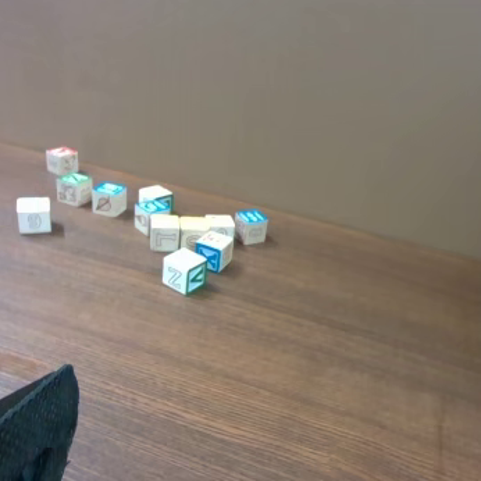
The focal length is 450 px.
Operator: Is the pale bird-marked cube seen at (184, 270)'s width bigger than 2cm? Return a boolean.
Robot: true
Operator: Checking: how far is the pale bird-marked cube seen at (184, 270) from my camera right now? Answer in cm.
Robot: 41.9
